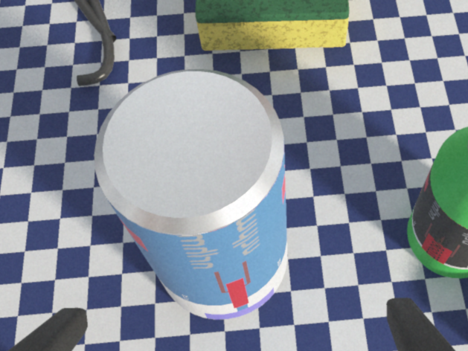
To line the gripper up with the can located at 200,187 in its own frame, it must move 1.5 centimeters up.
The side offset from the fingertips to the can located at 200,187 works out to 1.8 centimeters to the left.
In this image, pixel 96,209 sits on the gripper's left.
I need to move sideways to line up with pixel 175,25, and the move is 6.2 centimeters to the left.
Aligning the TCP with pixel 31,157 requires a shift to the left.
